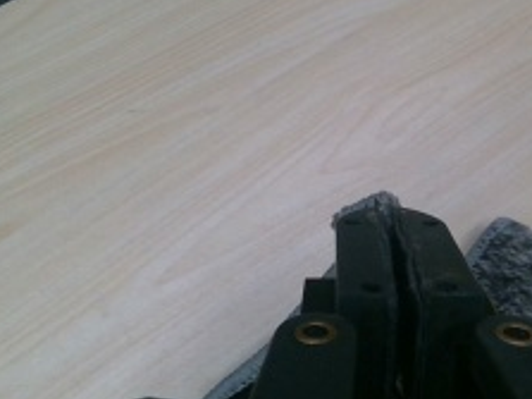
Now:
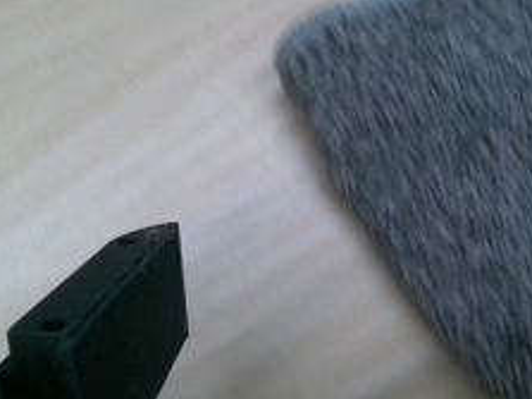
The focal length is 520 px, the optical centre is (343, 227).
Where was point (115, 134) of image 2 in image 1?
out of view
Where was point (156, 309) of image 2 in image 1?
on the gripper
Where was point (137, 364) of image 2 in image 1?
on the gripper
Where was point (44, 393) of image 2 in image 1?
on the gripper
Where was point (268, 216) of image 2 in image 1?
out of view
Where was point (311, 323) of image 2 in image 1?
out of view
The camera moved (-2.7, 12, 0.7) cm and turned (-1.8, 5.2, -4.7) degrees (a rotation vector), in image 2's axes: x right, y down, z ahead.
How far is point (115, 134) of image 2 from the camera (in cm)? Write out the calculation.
Match in image 1: out of view, so can't triangulate
Depth ≈ 14.2 cm
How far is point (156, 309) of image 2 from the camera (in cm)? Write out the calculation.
Match in image 1: it moves with the camera, so can't triangulate
Depth ≈ 8.3 cm
